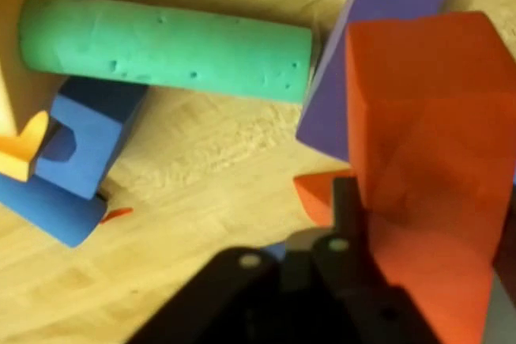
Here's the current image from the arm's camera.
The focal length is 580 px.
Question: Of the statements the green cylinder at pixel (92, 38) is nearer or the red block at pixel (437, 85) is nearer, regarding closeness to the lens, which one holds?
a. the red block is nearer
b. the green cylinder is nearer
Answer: a. the red block is nearer

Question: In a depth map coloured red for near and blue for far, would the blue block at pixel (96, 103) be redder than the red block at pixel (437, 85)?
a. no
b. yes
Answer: a. no

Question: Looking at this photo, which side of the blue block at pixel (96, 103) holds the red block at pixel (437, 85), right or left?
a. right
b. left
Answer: a. right

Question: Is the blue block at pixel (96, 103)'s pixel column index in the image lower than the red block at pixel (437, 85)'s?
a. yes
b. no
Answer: a. yes

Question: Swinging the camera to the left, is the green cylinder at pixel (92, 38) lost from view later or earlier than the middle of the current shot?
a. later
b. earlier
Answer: a. later

